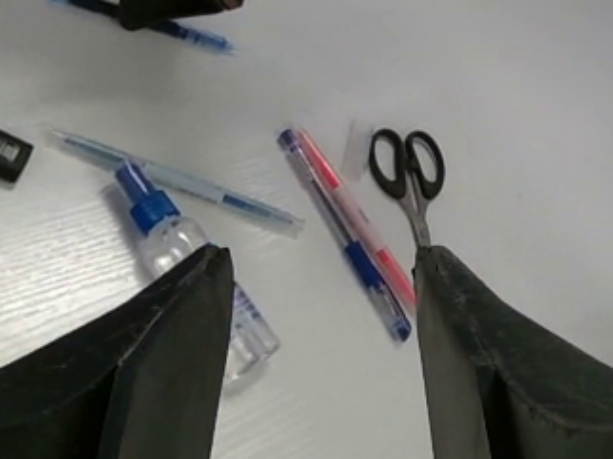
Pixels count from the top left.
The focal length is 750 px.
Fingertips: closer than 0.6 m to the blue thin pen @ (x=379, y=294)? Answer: Yep
